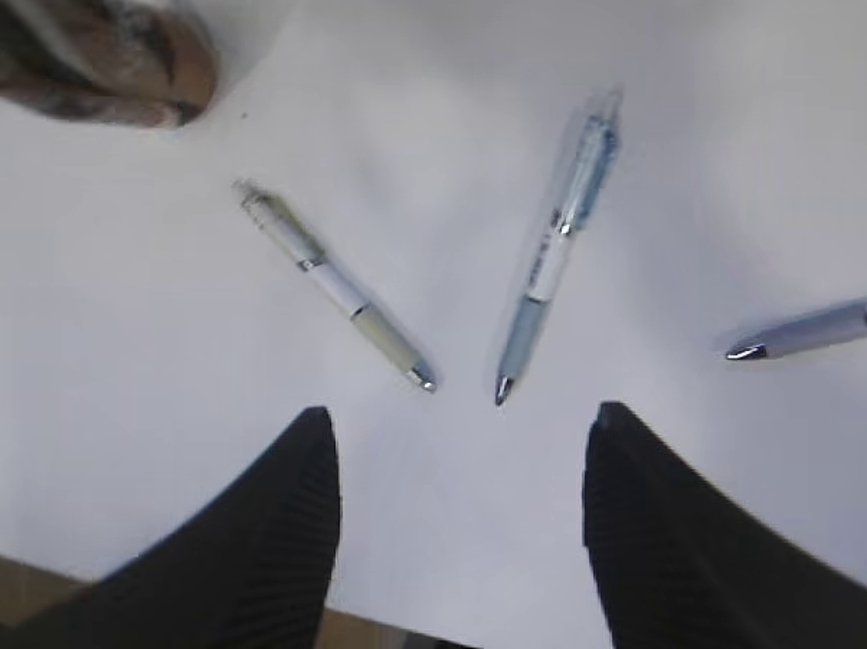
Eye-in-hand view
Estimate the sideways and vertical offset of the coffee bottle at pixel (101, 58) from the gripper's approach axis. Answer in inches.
5.7 inches left / 1.3 inches up.
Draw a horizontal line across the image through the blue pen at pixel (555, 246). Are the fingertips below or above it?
Below.
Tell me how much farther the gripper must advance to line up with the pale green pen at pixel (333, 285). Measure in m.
0.224 metres.
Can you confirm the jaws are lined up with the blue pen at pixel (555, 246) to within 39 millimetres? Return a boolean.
False
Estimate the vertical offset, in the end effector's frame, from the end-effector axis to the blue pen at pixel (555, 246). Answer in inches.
1.8 inches down.
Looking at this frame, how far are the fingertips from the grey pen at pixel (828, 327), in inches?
8.8 inches.
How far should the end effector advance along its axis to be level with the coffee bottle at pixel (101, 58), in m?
0.215 metres.
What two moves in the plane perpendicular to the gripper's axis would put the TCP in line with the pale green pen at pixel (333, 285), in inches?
2.3 inches left / 3.1 inches down.
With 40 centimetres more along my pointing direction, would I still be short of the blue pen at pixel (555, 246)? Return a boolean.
False
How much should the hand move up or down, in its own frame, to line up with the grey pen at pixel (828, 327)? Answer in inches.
2.6 inches down.
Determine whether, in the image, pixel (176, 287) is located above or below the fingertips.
Above.
